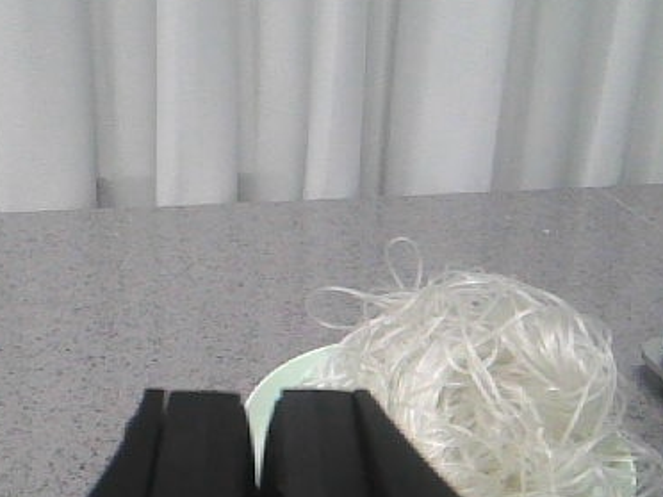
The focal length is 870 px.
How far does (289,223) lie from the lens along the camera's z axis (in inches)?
29.71

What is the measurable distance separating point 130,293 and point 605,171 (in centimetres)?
47.2

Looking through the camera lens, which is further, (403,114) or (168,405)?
(403,114)

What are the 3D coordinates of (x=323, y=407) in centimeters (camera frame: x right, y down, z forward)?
(-0.1, 2.0, 11.2)

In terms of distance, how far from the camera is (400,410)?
0.404 metres

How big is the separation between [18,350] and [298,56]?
14.48 inches

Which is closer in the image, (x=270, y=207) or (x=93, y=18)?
(x=93, y=18)

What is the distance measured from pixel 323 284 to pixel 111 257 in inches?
6.61

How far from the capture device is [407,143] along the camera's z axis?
0.814m

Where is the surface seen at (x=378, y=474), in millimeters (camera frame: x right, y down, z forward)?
(5, 24, 94)

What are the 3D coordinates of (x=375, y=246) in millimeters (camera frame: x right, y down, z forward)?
(36, -1, 721)

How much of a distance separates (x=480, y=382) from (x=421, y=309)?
5.9cm

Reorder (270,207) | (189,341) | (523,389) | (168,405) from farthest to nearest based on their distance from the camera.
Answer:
(270,207) → (189,341) → (523,389) → (168,405)

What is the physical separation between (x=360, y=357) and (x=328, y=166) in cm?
37.5

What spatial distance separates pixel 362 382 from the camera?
433 mm

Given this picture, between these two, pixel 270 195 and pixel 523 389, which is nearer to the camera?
pixel 523 389

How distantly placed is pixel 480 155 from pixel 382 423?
0.725m

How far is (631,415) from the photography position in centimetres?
50.7

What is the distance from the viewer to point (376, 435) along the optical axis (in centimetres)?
10.2

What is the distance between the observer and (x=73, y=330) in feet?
1.839

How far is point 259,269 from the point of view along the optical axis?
0.663 meters

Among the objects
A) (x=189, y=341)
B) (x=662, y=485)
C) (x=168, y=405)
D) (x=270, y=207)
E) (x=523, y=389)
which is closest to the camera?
(x=168, y=405)

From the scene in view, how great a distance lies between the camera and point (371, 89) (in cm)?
80.0
